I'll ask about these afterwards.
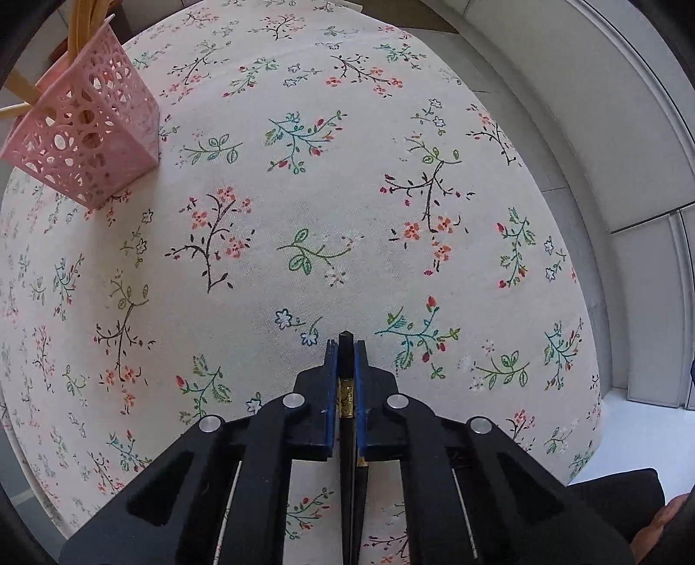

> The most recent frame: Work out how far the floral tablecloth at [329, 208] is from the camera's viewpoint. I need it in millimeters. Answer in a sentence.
The z-distance from the camera to the floral tablecloth at [329, 208] is 134 millimeters.
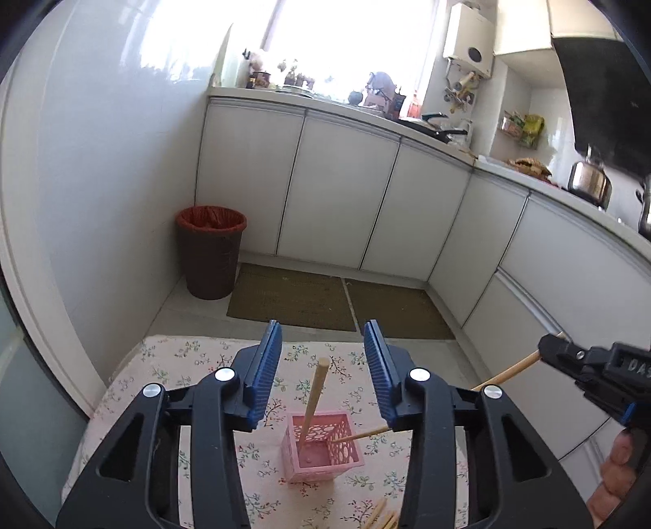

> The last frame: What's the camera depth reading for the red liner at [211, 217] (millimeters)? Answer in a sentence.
The red liner at [211, 217] is at a depth of 931 millimeters.
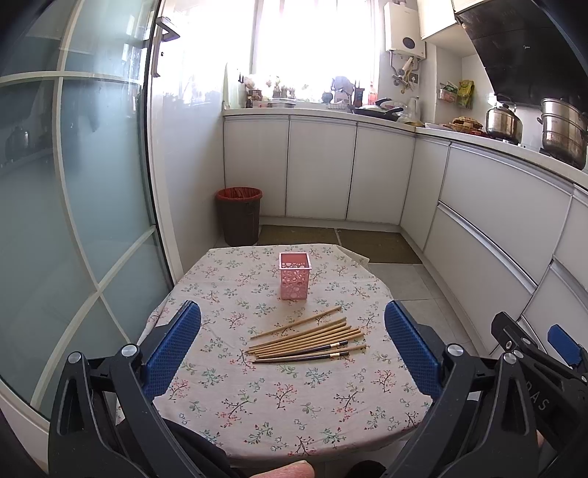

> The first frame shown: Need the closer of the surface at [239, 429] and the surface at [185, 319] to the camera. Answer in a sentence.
The surface at [239, 429] and the surface at [185, 319] differ in depth, and the closer of them is the surface at [239, 429].
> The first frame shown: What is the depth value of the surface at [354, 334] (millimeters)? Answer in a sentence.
The camera sees the surface at [354, 334] at a depth of 127 millimeters.
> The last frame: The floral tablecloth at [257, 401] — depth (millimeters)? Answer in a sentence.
From where the picture was taken, the floral tablecloth at [257, 401] is about 328 millimeters away.
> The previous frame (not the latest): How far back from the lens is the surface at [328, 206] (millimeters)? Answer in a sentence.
The distance between the lens and the surface at [328, 206] is 1044 millimeters.
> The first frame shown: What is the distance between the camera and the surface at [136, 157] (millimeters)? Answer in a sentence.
The surface at [136, 157] is at a depth of 111 millimeters.
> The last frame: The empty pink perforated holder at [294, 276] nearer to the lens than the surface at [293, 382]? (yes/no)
No
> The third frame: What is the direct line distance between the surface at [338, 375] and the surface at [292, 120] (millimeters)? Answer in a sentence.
From the surface at [338, 375] to the surface at [292, 120] it is 1268 millimeters.
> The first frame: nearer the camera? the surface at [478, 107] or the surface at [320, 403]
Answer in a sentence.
Weighing the surface at [478, 107] against the surface at [320, 403] for camera distance, the nearer is the surface at [320, 403].
